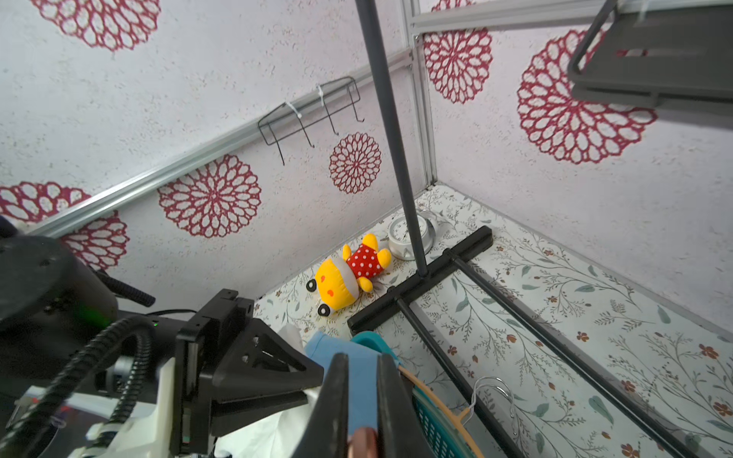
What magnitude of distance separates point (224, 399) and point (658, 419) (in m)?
0.531

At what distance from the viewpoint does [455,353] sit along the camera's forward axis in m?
0.471

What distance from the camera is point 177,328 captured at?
0.199 m

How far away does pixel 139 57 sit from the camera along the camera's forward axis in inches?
17.39

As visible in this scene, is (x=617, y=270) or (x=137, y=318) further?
(x=617, y=270)

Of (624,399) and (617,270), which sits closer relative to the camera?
(624,399)

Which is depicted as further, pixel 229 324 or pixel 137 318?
pixel 229 324

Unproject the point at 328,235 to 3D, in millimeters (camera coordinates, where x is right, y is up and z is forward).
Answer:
(-109, -33, 810)

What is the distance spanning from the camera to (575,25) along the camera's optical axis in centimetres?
38.5

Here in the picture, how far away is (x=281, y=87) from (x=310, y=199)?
0.884 feet

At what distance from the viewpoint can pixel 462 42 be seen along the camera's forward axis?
1.830 ft

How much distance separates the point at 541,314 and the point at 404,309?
0.825ft

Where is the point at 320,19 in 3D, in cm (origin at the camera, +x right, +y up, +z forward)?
(-9.1, 40.8, 54.6)

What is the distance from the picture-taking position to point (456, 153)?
746mm

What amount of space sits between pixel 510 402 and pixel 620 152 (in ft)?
1.356

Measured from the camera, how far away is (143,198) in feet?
1.768

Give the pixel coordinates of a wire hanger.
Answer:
(462, 415)

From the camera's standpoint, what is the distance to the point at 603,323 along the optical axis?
0.437m
